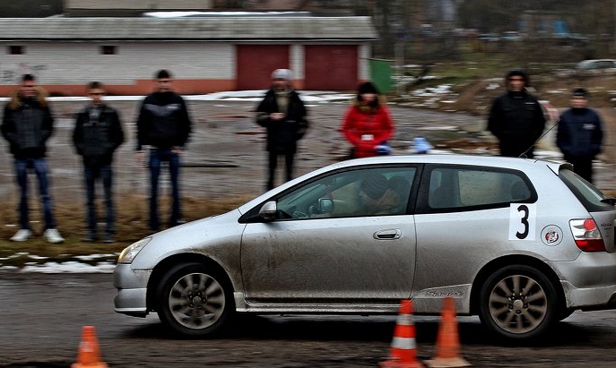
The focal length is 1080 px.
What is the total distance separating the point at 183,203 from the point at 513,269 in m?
8.67

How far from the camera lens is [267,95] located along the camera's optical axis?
14882 millimetres

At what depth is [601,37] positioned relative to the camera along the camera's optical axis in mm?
63201

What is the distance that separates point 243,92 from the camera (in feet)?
178

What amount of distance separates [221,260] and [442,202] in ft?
5.96

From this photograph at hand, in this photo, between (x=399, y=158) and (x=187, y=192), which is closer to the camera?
(x=399, y=158)

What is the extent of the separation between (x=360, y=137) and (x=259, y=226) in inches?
214

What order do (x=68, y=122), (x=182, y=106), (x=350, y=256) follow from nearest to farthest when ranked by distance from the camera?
(x=350, y=256)
(x=182, y=106)
(x=68, y=122)

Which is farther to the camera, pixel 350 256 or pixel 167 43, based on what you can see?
pixel 167 43

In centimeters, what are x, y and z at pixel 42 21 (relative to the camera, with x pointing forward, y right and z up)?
(5662, -1364, 842)

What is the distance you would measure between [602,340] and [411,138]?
23319mm

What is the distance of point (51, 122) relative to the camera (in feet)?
46.1

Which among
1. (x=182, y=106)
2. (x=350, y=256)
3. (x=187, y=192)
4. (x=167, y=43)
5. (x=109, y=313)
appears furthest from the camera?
(x=167, y=43)

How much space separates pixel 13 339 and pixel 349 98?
4122 centimetres

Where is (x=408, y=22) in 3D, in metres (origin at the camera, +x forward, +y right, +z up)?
(67.14, 6.28, 10.11)

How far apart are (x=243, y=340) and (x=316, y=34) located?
156 feet

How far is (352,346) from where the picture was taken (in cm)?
839

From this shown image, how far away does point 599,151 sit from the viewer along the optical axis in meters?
13.9

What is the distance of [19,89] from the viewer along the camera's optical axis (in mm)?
13964

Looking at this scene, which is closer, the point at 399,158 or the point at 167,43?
the point at 399,158

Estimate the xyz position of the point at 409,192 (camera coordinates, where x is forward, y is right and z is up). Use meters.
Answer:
(8.54, 0.80, -0.06)

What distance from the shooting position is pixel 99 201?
1677 cm

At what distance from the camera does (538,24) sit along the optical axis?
5495 centimetres
